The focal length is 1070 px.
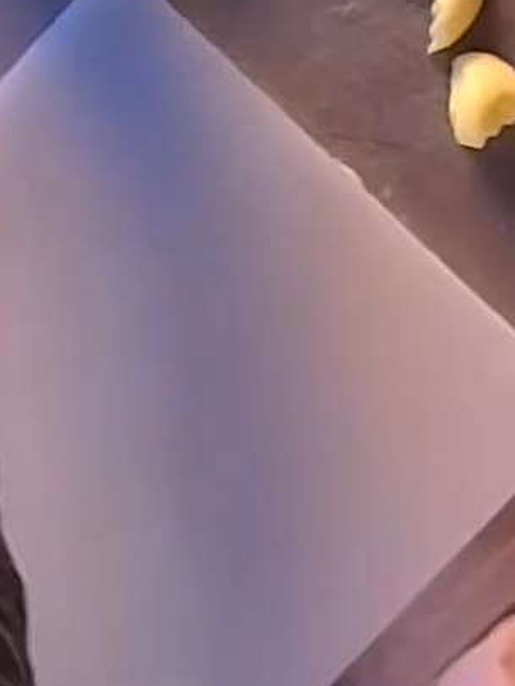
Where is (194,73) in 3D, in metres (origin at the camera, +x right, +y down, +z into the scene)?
(-0.025, -0.102, 0.401)

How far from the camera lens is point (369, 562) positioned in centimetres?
43.0

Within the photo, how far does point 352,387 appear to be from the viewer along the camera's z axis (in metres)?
0.417

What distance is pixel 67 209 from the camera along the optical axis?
0.409 m

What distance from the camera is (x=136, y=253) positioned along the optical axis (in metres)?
0.414

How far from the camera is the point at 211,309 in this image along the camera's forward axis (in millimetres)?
418

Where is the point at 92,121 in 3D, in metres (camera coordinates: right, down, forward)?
(-0.063, -0.084, 0.403)

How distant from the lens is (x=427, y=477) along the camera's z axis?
421mm

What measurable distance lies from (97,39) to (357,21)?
0.329 feet

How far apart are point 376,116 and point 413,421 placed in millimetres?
119

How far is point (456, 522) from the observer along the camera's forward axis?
1.386ft

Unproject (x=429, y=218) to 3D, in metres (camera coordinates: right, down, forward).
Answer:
(0.067, -0.048, 0.412)

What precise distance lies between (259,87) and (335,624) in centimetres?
20.8

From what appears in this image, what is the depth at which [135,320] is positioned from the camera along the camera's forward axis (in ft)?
1.373

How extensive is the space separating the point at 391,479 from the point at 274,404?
0.054 meters

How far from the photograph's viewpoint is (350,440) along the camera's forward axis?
42.1 cm

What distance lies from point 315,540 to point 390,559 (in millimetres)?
30

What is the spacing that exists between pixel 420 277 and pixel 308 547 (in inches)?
4.43
